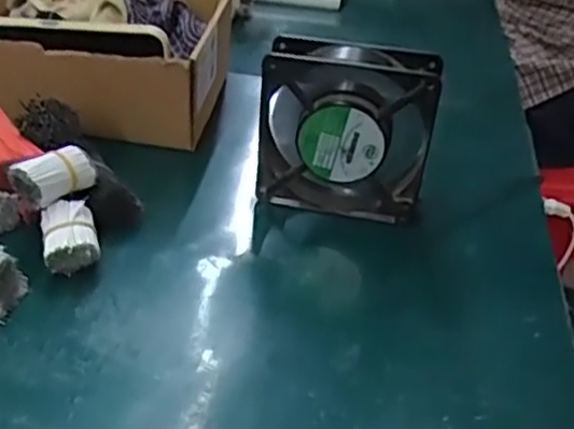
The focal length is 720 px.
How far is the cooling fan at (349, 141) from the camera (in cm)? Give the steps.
Endpoints: (259, 114), (431, 140)
Real size ≈ 12.5 cm
Apparent size = √((431 - 259)² + (140 - 114)²) = 174 px
Distance = focal length · real size / apparent size = 720 · 12.5 / 174 = 51.7 cm
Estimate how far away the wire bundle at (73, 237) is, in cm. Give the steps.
Endpoints: (70, 200), (70, 275)
Real size ≈ 5.0 cm
Apparent size = 275 - 200 = 75 px
Distance = focal length · real size / apparent size = 720 · 5.0 / 75 = 48.0 cm
